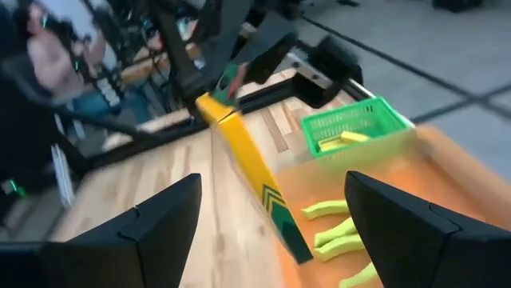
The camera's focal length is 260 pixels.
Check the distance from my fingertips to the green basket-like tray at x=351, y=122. I'd put it at 42.4 centimeters.
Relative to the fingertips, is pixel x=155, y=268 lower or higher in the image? Pixel x=155, y=268 is lower in the image.
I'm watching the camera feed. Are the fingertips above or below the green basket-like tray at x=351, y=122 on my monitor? The fingertips appear below the green basket-like tray at x=351, y=122 in the image.
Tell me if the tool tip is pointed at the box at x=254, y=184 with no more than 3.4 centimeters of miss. Yes
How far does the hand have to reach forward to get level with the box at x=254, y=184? I'd say 1.8 centimeters.
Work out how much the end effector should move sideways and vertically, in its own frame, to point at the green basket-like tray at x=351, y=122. You'd move 17.1 centimeters to the right and 8.1 centimeters down.
